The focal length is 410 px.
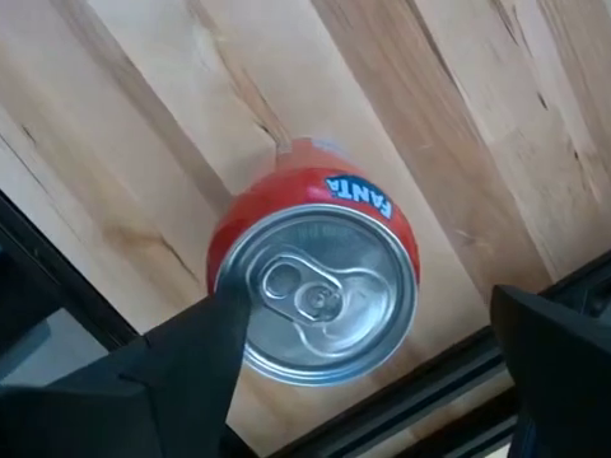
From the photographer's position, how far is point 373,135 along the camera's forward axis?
21.8cm

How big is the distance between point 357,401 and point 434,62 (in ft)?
0.694

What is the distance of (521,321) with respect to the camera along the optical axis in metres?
0.086

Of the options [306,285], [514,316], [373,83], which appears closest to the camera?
[514,316]

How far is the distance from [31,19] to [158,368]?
0.684ft

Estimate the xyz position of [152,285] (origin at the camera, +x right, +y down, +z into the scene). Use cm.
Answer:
(-8.7, 3.2, 24.3)

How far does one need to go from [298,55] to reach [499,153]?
0.395ft

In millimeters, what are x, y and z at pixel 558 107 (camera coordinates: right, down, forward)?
(137, -66, 213)

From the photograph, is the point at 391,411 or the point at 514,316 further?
the point at 391,411

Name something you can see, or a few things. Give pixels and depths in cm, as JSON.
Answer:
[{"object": "upright red Fanta can", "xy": [312, 293], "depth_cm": 11.1}]

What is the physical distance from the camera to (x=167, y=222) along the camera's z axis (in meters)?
0.232

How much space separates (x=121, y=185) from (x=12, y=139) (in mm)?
55

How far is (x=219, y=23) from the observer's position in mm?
202

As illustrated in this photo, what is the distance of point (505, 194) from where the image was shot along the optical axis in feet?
0.748

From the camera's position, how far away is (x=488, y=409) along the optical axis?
26.2 centimetres

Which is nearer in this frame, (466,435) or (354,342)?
(354,342)

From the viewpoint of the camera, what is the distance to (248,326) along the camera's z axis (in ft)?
0.359

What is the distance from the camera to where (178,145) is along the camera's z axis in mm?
219
